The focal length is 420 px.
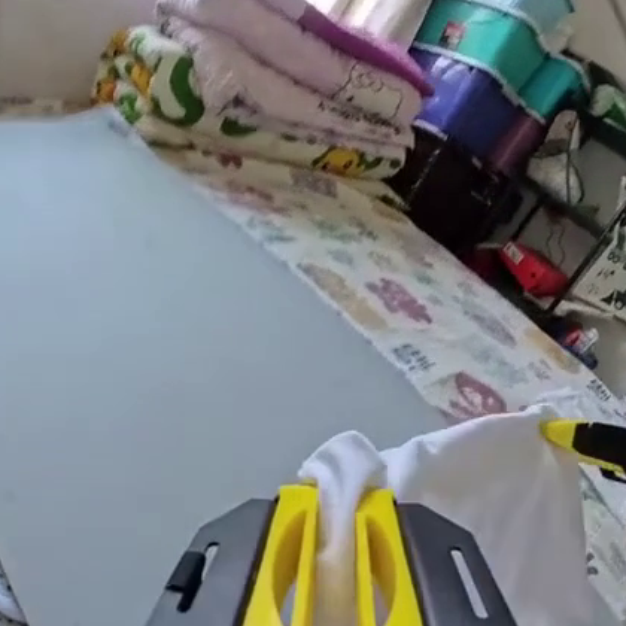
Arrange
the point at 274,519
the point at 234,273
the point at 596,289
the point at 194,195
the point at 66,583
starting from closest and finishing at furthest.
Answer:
the point at 274,519, the point at 66,583, the point at 234,273, the point at 194,195, the point at 596,289

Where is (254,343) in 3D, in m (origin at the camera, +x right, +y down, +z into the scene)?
(-0.064, 0.032, 0.466)

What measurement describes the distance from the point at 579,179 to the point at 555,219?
433 mm

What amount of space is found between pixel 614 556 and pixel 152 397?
2.249ft

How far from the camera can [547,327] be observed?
6.393 ft

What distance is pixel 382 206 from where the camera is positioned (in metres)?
1.576

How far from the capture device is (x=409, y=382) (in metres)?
0.550

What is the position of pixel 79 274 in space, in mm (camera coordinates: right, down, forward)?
(-264, -61, 456)

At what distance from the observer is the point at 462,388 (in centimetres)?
65.3

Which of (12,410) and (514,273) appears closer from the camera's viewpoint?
(12,410)

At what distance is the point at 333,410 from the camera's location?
0.421m

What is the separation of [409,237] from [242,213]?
68.1 centimetres

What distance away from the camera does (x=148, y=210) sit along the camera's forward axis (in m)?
0.679

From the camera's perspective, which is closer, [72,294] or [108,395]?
[108,395]

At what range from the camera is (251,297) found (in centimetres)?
55.5

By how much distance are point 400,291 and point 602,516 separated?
23.05 inches

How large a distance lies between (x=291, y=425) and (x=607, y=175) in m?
2.448

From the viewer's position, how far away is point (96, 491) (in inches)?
9.70

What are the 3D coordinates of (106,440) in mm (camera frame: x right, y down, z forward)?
(-157, 85, 285)

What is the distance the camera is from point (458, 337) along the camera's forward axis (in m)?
0.834

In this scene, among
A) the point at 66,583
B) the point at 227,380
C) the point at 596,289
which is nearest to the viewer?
the point at 66,583

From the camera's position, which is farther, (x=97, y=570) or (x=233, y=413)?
(x=233, y=413)

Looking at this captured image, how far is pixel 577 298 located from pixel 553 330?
216mm
